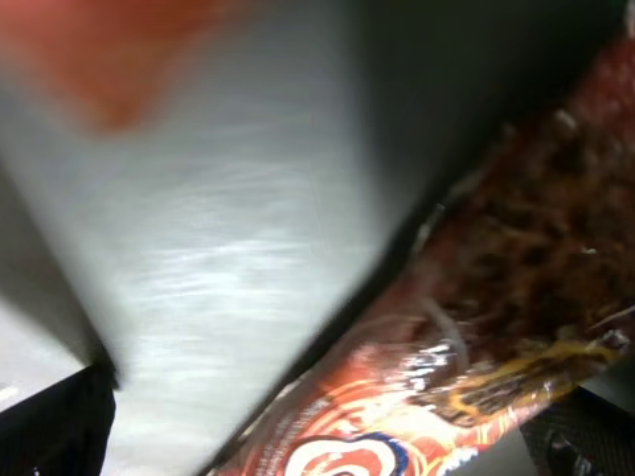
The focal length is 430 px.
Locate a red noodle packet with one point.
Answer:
(521, 265)

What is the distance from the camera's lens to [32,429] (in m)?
0.07

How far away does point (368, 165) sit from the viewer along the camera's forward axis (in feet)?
0.20

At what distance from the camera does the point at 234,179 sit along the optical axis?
60 mm

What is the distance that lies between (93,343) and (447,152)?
7.3 centimetres

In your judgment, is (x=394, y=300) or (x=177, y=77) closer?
(x=177, y=77)

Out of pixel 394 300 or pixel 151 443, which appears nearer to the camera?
pixel 394 300

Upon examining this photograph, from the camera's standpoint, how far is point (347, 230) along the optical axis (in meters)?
0.07

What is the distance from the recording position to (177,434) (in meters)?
0.11

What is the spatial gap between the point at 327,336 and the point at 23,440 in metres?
0.05

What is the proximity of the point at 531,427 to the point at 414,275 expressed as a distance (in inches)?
1.92

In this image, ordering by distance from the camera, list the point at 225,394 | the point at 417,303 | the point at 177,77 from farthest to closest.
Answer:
the point at 225,394
the point at 417,303
the point at 177,77

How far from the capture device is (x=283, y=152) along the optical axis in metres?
0.06

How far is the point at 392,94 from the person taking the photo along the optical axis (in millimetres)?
55

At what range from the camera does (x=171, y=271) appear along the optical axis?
0.231ft

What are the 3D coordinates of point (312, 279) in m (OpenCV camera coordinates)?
(-0.001, 0.007, 0.074)

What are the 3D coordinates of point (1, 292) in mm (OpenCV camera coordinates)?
(-54, 9, 72)

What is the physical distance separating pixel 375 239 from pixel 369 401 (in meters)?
0.04
